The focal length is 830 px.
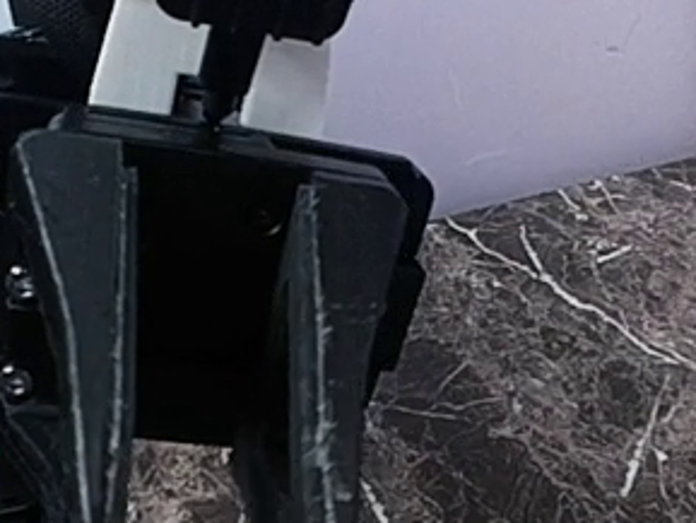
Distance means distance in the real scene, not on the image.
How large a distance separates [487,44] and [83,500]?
71.5 cm

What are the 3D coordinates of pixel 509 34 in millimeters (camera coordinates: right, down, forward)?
(156, -211, 753)

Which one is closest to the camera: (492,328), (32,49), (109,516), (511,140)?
(109,516)

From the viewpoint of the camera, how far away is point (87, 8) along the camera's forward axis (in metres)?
0.207

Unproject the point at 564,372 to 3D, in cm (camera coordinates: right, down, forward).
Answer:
(14.6, 7.2, 53.9)

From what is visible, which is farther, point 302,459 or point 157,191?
point 157,191

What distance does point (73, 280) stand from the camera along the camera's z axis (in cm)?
11.4

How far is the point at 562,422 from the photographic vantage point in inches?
19.47

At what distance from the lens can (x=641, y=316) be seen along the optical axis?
0.580 m

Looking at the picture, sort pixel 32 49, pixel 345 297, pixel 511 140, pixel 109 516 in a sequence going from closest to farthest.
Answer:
pixel 109 516 → pixel 345 297 → pixel 32 49 → pixel 511 140

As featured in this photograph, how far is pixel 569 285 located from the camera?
0.629 meters

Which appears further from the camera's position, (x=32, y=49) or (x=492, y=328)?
(x=492, y=328)

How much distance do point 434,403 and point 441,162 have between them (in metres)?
0.323

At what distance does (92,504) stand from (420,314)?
53.4 centimetres

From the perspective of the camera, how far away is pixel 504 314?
60.7cm

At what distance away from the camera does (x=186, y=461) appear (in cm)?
49.9

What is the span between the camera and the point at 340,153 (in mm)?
177

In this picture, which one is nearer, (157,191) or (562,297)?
(157,191)

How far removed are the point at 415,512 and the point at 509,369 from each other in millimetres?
140

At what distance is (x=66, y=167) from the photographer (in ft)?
0.427

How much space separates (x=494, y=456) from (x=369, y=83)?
1.246 feet

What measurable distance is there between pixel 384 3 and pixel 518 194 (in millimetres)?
245

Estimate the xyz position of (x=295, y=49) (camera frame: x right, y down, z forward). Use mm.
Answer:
(-10, -42, 159)
